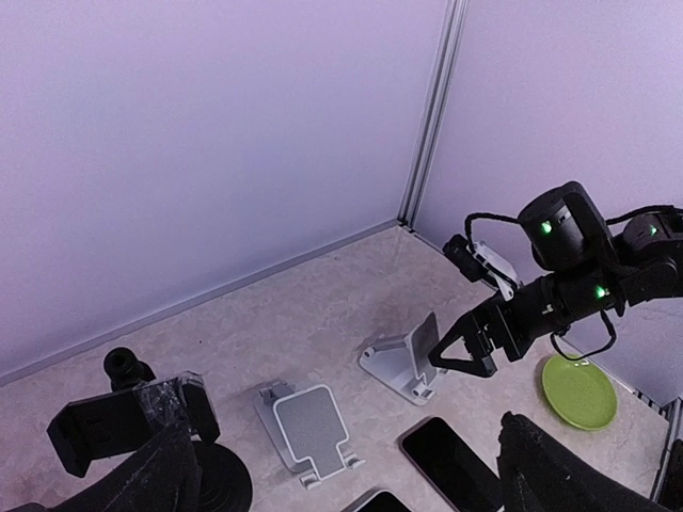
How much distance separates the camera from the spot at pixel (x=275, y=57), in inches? 17.9 in
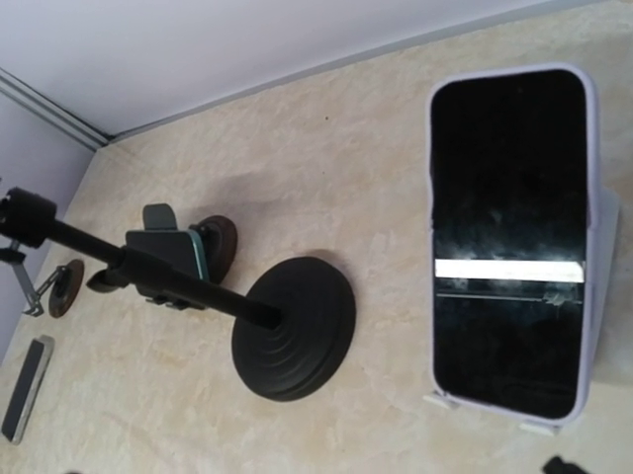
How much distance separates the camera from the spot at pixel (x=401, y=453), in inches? 11.2 in
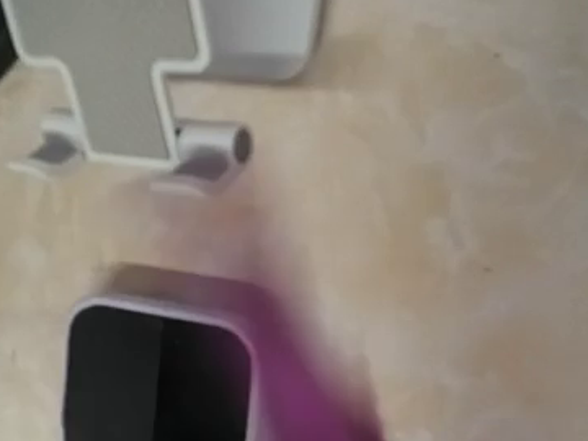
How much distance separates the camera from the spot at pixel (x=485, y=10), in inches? 8.4 in
